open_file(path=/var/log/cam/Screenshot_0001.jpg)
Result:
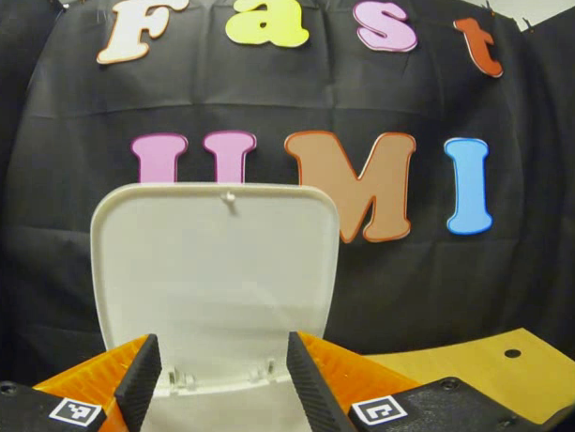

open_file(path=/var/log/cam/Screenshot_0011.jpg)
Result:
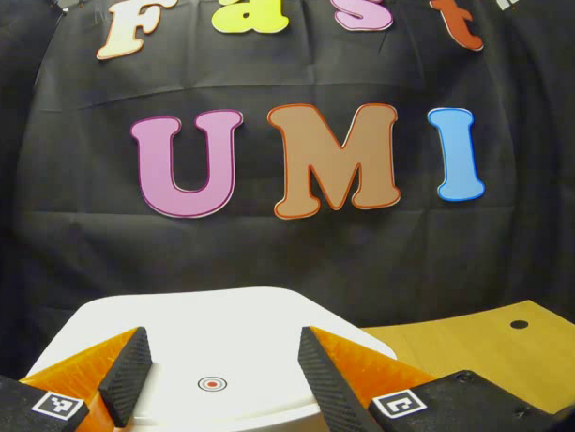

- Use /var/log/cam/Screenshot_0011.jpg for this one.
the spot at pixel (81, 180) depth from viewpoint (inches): 26.3
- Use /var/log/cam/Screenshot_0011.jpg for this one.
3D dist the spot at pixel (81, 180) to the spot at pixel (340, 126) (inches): 27.9
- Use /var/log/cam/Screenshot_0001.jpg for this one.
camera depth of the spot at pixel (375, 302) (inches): 27.4
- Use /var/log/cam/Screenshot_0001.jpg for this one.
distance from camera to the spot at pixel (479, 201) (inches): 26.4
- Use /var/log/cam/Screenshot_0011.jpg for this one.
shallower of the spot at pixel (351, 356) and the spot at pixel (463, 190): spot at pixel (351, 356)
